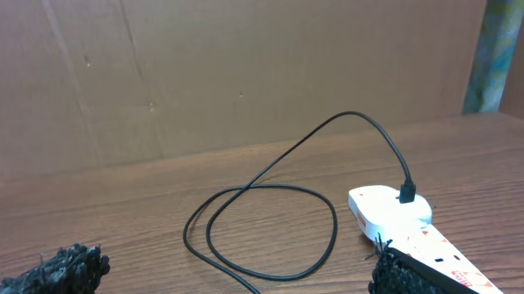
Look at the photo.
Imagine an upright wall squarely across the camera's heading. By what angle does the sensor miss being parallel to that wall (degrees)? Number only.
24
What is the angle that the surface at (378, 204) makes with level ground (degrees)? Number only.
17
